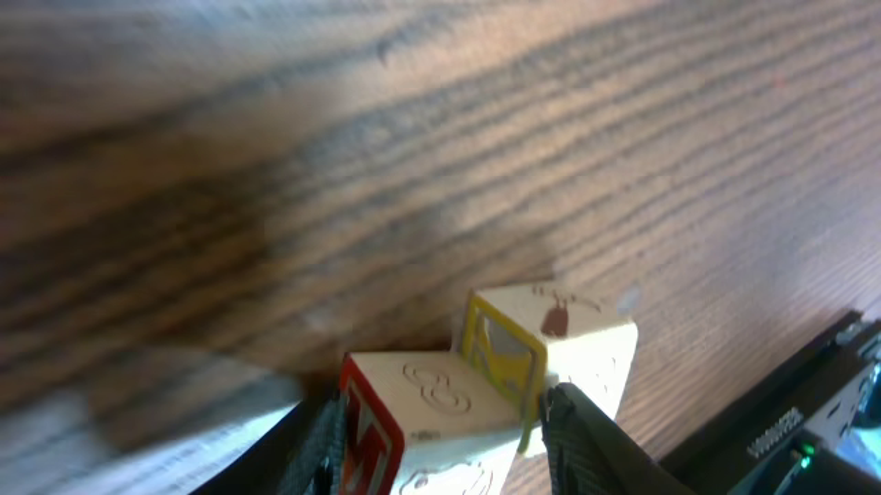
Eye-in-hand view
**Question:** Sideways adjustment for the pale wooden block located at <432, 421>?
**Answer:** 0.001m left

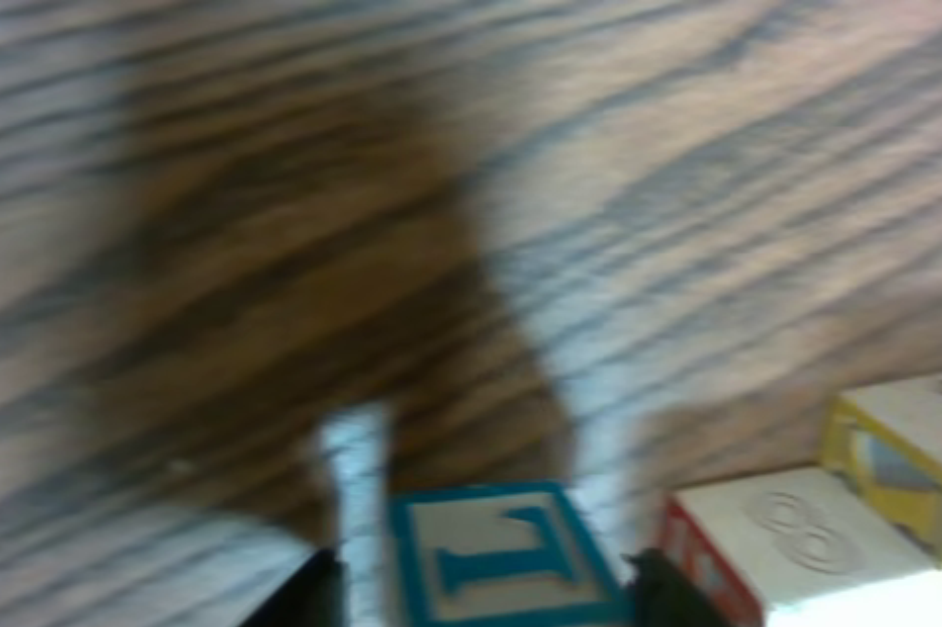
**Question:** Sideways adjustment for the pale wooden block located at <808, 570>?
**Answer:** 0.050m right

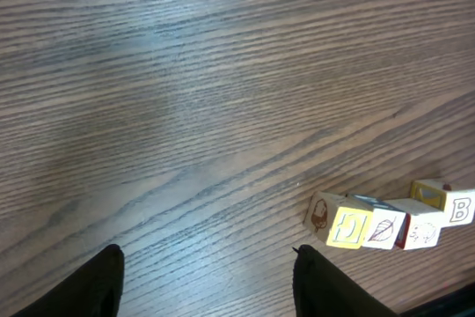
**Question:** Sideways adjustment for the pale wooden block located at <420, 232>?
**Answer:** 0.163m right

